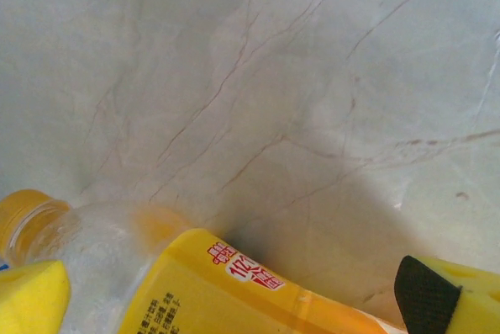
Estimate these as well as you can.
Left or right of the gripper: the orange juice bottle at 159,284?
left
